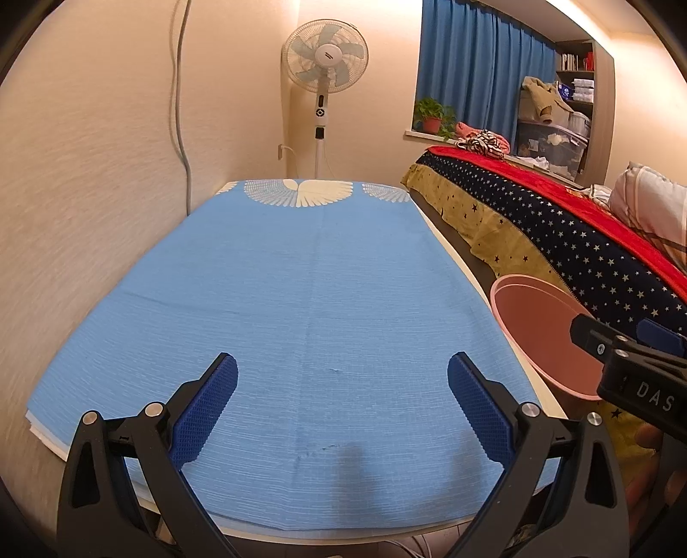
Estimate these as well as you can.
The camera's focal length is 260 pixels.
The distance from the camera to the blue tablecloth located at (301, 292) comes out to 283 millimeters.
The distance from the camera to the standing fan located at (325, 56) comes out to 935 millimeters.
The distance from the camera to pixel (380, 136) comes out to 1512 millimeters.
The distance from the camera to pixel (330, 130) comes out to 1458 millimeters.
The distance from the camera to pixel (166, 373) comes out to 173 millimeters.
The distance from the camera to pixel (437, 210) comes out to 958 millimeters.
